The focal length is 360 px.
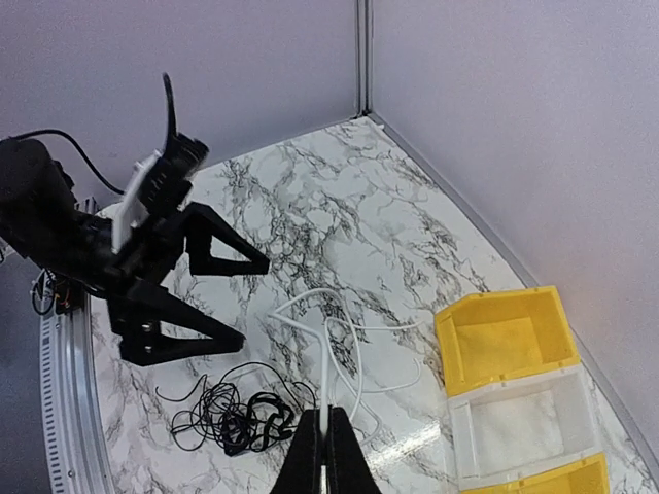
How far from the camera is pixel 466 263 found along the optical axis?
1.827 ft

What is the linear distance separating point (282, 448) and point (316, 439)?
39.3cm

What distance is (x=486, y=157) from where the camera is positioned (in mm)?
554

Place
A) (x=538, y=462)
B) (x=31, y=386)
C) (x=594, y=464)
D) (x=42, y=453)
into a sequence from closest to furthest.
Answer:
(x=594, y=464), (x=538, y=462), (x=42, y=453), (x=31, y=386)

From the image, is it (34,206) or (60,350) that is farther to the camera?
(60,350)

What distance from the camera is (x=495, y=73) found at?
1.487ft

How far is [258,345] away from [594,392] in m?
0.518

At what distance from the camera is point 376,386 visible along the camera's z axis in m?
0.447

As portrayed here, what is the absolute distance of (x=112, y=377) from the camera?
1.532ft

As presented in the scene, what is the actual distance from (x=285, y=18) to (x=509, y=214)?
1.947 feet

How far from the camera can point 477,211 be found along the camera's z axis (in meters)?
0.629

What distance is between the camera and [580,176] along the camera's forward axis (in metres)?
0.382

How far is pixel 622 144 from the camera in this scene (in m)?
0.301

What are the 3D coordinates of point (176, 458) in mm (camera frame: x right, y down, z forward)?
(-194, 288, 392)

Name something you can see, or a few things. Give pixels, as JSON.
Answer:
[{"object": "white cable", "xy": [332, 341]}]

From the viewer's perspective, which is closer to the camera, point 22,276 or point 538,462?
point 538,462

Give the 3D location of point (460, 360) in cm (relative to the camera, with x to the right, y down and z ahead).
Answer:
(17.9, 14.8, 41.5)

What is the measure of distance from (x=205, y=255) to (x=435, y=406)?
34.6 cm
